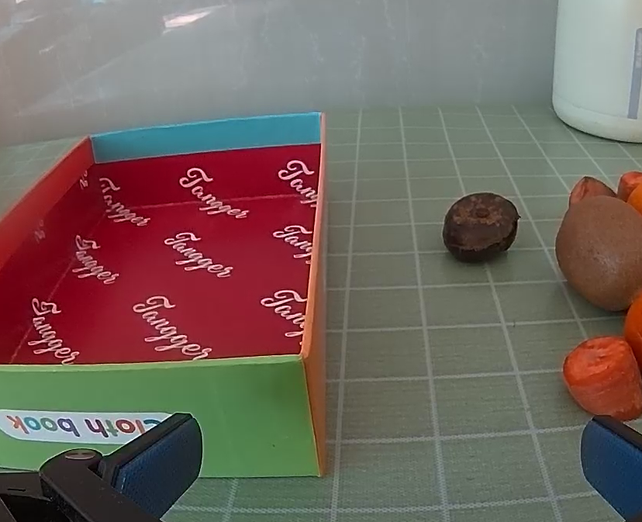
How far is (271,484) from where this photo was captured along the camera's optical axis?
19.4cm

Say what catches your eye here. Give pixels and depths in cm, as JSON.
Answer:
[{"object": "box", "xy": [123, 288], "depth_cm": 31.2}, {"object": "green checked table", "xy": [433, 443], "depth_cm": 20.5}]

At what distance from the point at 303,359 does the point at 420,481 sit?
0.221ft

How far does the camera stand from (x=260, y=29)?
557mm

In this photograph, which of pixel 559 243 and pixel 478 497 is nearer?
pixel 478 497

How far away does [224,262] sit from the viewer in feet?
1.070

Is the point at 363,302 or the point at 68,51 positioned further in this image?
the point at 68,51

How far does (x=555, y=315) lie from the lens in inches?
10.28

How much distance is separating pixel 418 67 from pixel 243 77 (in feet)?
0.591

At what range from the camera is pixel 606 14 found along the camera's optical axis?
39.7 cm

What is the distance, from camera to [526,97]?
1.820 ft

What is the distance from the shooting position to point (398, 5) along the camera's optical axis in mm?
530

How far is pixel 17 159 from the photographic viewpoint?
0.543 meters

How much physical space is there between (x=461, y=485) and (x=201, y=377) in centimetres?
9.5

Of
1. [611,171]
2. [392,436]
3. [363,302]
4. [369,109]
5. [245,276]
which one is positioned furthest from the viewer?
[369,109]

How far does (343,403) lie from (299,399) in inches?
2.38

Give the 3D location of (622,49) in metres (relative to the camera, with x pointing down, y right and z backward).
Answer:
(-0.175, 0.238, -0.401)

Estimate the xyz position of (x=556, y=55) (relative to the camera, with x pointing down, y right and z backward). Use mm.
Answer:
(-187, 205, -465)
